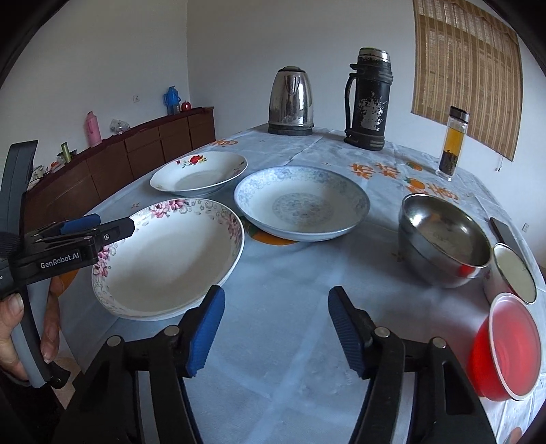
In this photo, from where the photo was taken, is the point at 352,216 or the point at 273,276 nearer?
the point at 273,276

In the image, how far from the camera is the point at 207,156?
15.78 inches

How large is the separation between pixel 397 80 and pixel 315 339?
1.979 meters

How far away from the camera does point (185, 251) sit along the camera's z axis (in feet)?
0.713

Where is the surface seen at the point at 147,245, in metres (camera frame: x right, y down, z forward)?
(-0.156, 0.012, 0.223)

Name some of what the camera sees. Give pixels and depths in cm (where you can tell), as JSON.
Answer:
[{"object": "steel bowl", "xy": [444, 236], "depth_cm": 19.1}, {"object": "red plastic bowl", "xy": [505, 345]}]

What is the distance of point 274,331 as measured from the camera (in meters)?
0.155

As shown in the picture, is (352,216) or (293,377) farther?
(352,216)

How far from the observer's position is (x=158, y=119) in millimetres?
1876

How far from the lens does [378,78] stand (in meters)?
0.407

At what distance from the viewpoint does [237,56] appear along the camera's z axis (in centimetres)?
160.5

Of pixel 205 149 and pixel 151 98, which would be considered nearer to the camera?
pixel 205 149

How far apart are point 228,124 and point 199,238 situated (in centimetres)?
241.8

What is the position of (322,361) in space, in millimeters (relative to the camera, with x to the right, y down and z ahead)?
(35, 95, 134)

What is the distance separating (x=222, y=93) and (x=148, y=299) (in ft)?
8.290

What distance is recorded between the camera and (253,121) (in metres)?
2.046

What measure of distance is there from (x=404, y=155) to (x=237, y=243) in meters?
0.645

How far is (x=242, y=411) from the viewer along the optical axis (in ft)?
0.341
